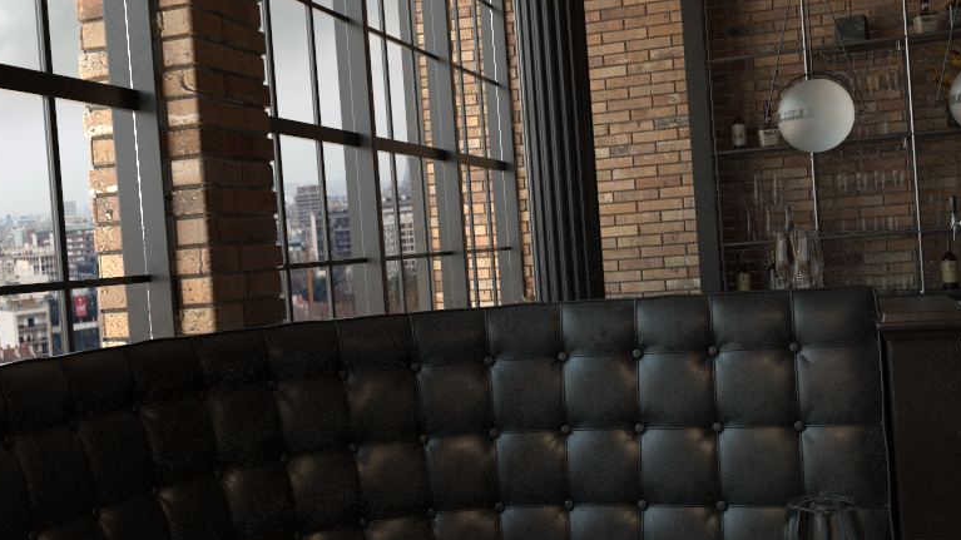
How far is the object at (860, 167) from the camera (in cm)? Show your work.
Edges: (862, 148), (861, 191)
Physical size ≈ 26.1 cm
Apparent size = √((862 − 861)² + (191 − 148)²) = 43 px
Focal length ≈ 1110 px
Depth = focal length × physical size ÷ apparent size = 1110 × 26.1 ÷ 43 = 673.7 cm
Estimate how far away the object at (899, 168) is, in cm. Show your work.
Edges: (899, 144), (899, 187)
Physical size ≈ 25.8 cm
Apparent size = 187 − 144 = 43 px
Depth = focal length × physical size ÷ apparent size = 1110 × 25.8 ÷ 43 = 666.0 cm
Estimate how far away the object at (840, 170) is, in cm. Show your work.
Edges: (839, 151), (842, 191)
Physical size ≈ 25.1 cm
Apparent size = √((842 − 839)² + (191 − 151)²) = 40 px
Depth = focal length × physical size ÷ apparent size = 1110 × 25.1 ÷ 40 = 696.5 cm
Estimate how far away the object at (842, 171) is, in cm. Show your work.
Edges: (840, 149), (843, 192)
Physical size ≈ 25.5 cm
Apparent size = √((843 − 840)² + (192 − 149)²) = 43 px
Depth = focal length × physical size ÷ apparent size = 1110 × 25.5 ÷ 43 = 658.3 cm
